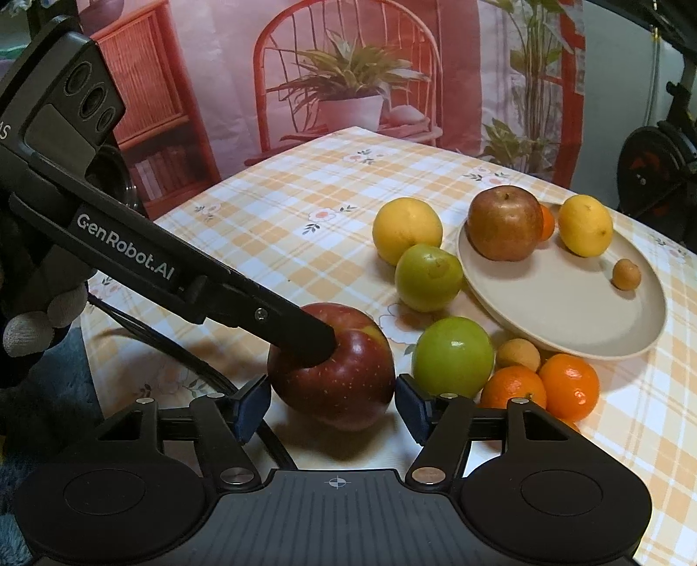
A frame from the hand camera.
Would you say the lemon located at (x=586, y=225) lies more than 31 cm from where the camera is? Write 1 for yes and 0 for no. 0
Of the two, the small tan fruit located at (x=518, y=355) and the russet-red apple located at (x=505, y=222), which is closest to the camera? the small tan fruit
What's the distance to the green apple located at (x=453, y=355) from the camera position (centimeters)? approximately 15.6 cm
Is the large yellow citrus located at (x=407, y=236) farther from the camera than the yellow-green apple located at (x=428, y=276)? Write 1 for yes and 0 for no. 1
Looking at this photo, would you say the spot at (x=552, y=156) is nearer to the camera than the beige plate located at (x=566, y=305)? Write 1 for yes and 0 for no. 0
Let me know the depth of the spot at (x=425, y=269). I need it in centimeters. approximately 20.0 cm
